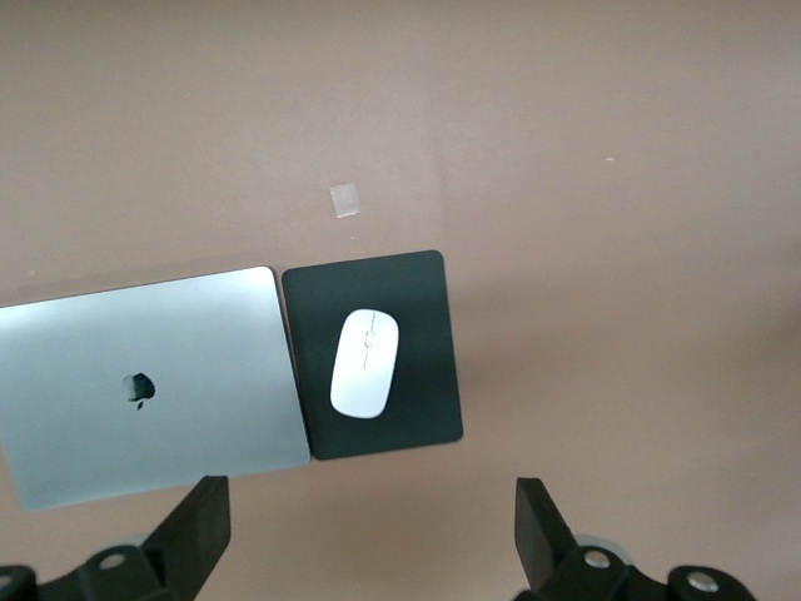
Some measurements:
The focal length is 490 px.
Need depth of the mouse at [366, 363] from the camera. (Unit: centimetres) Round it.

around 48 centimetres

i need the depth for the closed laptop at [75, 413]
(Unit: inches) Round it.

around 19 inches

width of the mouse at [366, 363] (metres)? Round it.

around 0.06 metres

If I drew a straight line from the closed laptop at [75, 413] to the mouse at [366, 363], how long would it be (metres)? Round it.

around 0.30 metres

